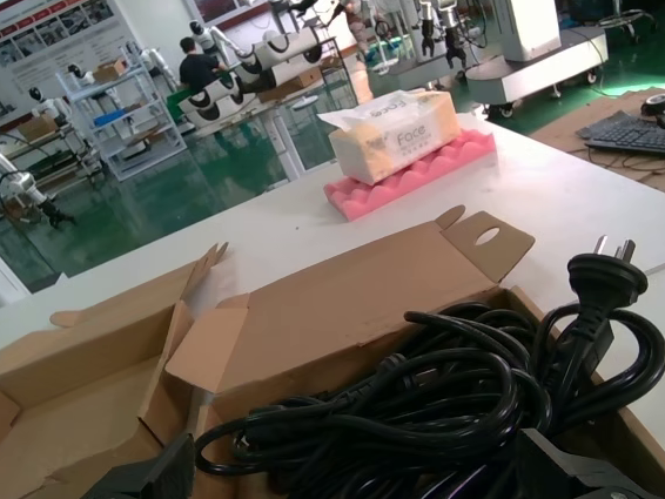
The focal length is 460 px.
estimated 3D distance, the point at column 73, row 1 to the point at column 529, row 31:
209 inches
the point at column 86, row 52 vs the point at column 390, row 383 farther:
the point at column 86, row 52
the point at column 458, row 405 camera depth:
10 inches
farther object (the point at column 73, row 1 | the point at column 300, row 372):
the point at column 73, row 1
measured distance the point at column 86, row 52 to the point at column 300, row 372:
248 inches
